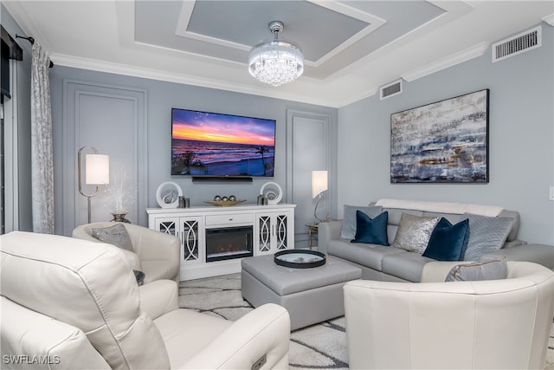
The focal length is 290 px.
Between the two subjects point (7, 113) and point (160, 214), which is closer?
point (7, 113)

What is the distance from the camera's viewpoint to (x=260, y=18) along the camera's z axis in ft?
8.20

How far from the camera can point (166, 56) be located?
329 centimetres

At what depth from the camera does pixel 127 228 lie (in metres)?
2.79

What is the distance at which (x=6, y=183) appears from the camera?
7.62 ft

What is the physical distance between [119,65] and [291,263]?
308 centimetres

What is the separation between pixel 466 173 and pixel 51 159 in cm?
432

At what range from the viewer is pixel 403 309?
1179 millimetres

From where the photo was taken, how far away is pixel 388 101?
409 cm

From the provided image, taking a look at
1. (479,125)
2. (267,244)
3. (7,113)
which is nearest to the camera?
(7,113)

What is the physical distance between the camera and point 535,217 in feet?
8.54

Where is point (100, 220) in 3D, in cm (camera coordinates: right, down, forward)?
(-210, 42, 346)

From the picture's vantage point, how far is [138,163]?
362 centimetres

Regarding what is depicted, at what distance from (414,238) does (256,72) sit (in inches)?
87.0

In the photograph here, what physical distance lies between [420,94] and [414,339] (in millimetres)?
3260

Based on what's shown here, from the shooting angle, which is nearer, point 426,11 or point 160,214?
point 426,11

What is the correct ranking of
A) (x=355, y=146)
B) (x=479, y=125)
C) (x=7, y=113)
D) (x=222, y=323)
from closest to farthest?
1. (x=222, y=323)
2. (x=7, y=113)
3. (x=479, y=125)
4. (x=355, y=146)

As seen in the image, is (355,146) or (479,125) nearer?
(479,125)

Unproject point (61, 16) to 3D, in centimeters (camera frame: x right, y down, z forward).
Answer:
(-184, -144, 249)

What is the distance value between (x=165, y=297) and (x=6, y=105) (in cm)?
214

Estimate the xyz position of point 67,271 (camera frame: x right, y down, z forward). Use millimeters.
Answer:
(-483, 200, 671)

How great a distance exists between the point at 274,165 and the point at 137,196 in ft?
6.45

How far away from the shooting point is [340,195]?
16.4 feet
